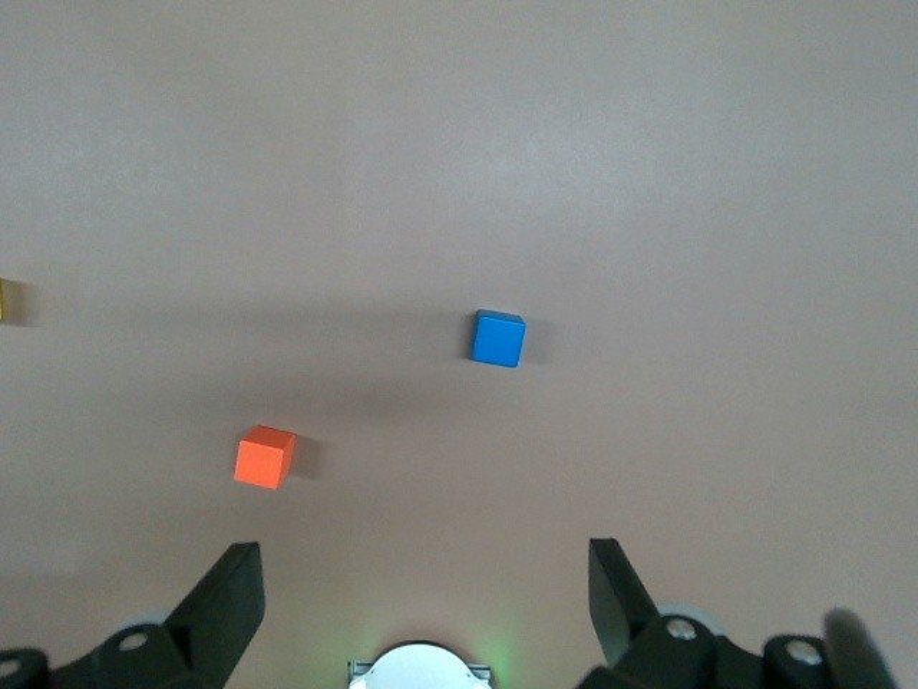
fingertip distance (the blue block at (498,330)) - 43.1 cm
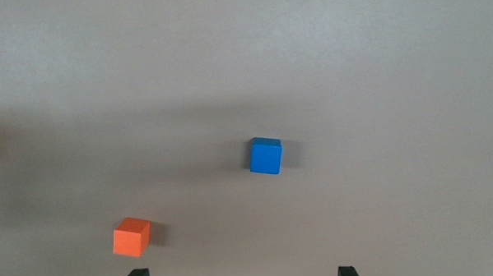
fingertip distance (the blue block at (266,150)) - 37.0 cm
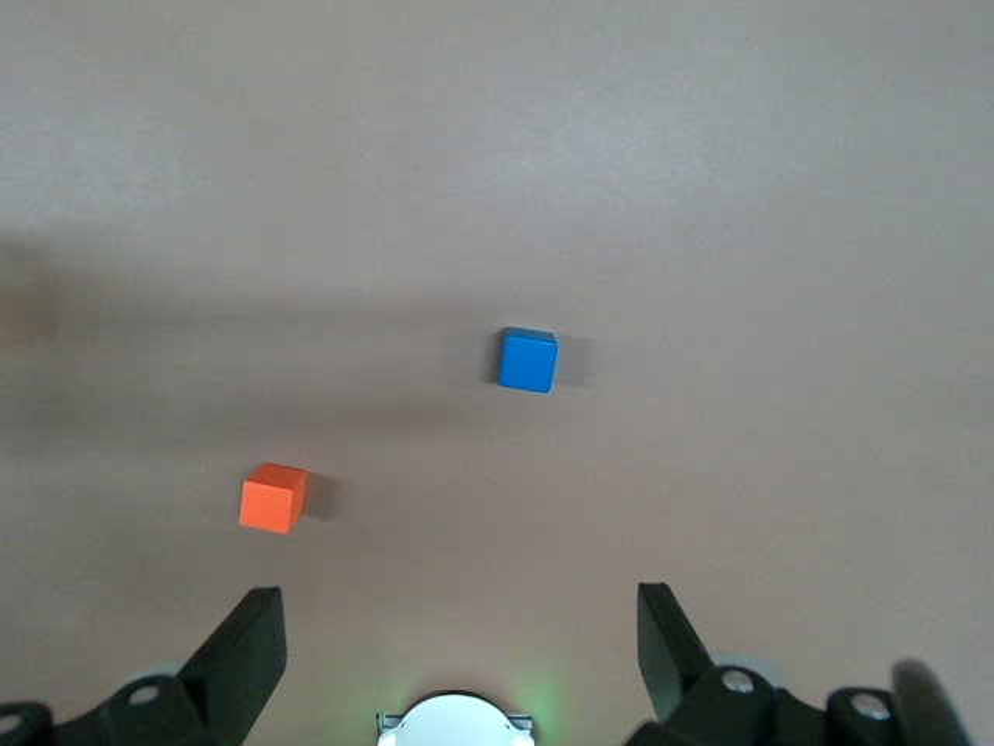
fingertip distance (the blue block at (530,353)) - 40.7 cm
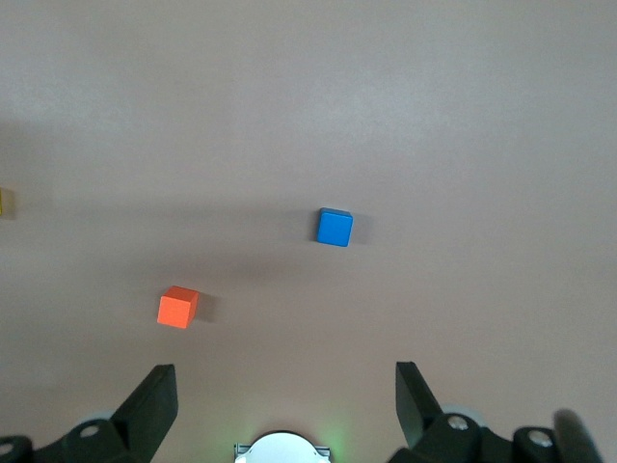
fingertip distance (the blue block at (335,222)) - 43.0 cm
